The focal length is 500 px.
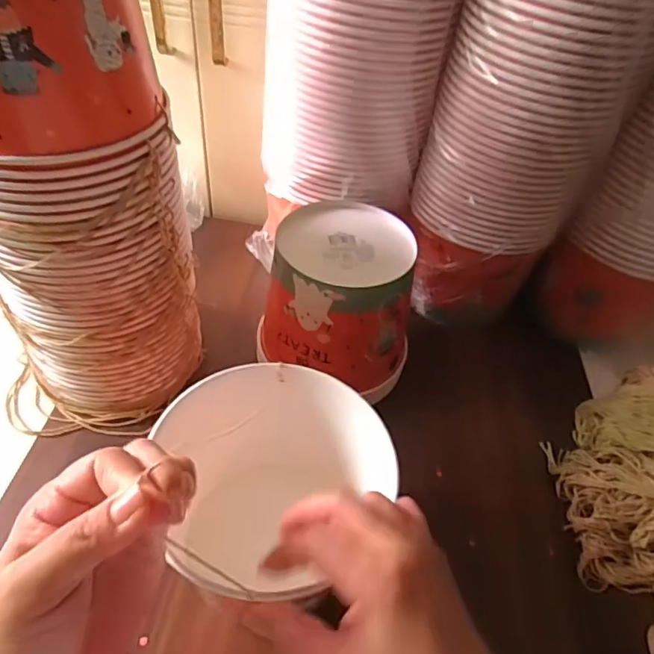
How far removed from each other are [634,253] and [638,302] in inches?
2.34

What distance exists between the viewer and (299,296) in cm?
44.2

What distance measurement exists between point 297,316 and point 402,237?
12.6 cm

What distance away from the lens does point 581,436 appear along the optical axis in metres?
0.52

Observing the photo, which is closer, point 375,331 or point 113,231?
point 113,231

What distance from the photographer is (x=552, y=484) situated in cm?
47.9

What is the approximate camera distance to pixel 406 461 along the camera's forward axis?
501mm

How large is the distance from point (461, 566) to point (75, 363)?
0.38 m

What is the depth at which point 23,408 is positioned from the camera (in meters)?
0.49

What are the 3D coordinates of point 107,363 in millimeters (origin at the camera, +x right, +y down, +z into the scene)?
(-196, 32, 448)

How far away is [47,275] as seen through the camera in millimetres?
374

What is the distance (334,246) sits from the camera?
0.47 meters

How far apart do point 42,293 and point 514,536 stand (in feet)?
1.44

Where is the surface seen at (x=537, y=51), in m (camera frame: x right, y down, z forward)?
(0.158, -0.206, 0.375)

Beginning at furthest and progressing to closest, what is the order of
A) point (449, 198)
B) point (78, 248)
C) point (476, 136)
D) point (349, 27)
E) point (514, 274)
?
point (514, 274)
point (449, 198)
point (476, 136)
point (349, 27)
point (78, 248)

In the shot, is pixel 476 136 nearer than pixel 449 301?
Yes

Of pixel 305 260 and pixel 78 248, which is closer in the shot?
pixel 78 248

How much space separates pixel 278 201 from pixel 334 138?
5.13 inches

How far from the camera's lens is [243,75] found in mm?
649

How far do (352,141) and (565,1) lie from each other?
0.636ft

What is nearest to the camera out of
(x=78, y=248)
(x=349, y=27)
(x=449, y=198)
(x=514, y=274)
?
(x=78, y=248)

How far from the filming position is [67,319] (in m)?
0.41

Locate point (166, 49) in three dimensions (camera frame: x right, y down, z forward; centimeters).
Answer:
(-19.4, -33.5, 60.6)
